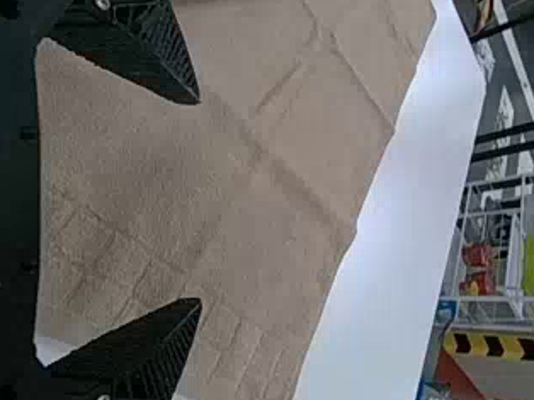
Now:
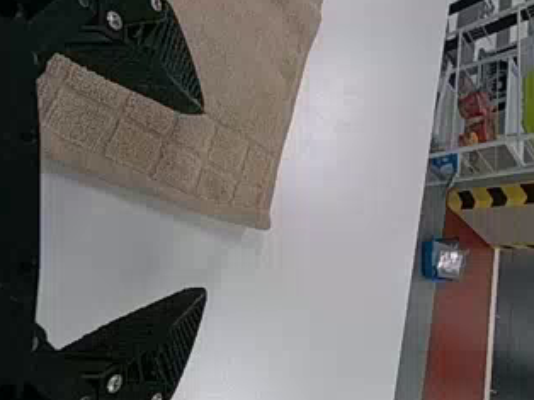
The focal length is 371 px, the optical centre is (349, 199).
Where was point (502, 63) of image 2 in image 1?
[506, 216]
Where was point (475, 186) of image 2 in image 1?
[472, 331]
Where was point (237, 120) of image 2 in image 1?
[277, 328]
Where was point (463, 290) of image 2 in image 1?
out of view
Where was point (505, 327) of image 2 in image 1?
out of view
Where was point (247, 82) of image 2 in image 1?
[291, 294]
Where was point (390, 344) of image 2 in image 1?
out of view
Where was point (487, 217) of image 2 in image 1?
[482, 365]
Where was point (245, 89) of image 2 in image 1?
[288, 300]
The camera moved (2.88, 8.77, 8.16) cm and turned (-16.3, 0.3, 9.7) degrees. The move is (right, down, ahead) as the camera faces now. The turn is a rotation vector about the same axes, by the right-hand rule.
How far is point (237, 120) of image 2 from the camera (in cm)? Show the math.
Same point in image 1: (277, 328)
Lens distortion: small
Corrected for the turn = (277, 328) rotated by (16.3, -0.3, -9.7) degrees = (292, 228)
Shift in y = 228 − 120 = 108 px
Pixels from centre = 228 − 199 = 29 px
Depth = (focal length × move down − pixels from centre × move ahead) ÷ shift = (371 × 8.77 − 29 × 8.16) ÷ 108 = (3253.67 − 236.64) ÷ 108 = 3017.03 ÷ 108 = 27.9 cm
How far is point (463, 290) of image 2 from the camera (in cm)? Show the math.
Same point in image 1: out of view, so can't triangulate
Depth by eye ≈ 238.3 cm
